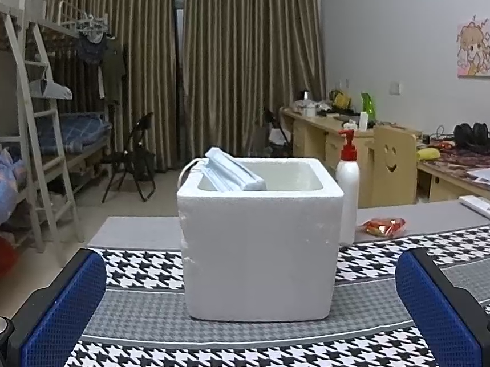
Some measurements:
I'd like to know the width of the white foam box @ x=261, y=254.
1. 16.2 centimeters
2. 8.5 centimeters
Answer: 1
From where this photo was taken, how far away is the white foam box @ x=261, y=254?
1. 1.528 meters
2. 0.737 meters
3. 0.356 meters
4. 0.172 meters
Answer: 3
